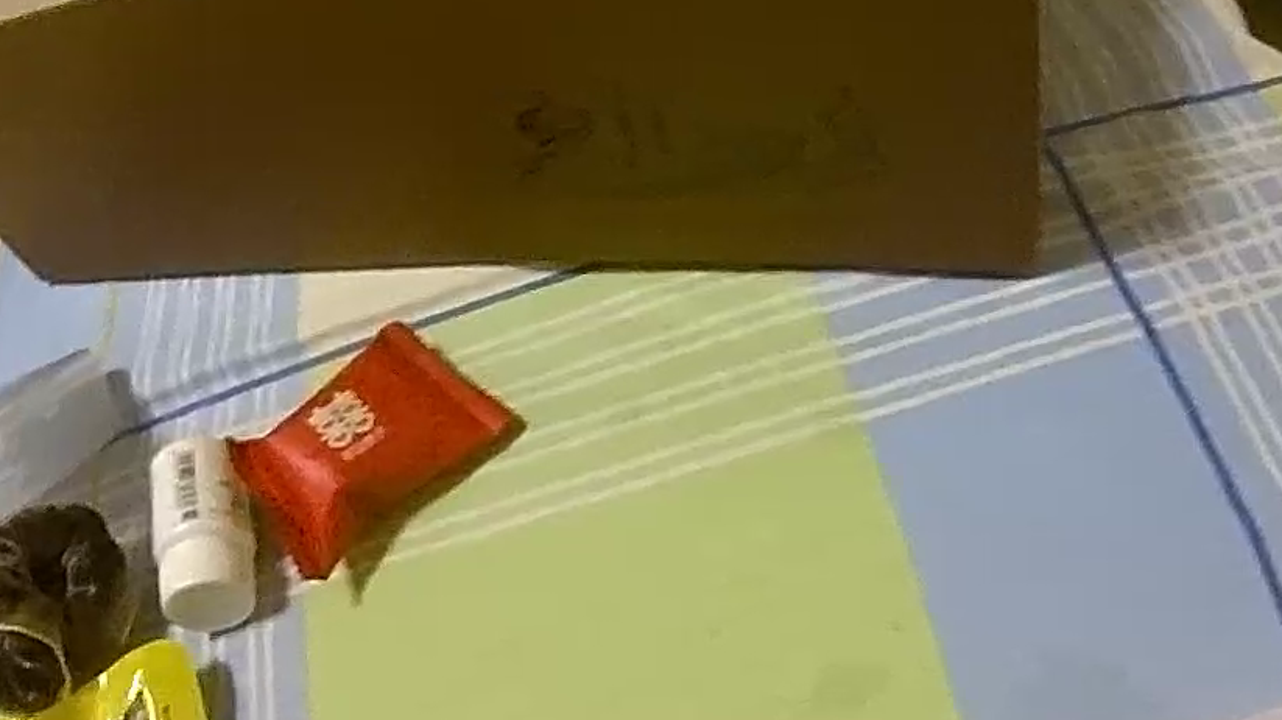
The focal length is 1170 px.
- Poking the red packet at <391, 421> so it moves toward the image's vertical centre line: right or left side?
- Left.
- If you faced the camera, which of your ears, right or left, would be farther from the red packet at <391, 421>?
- Left.
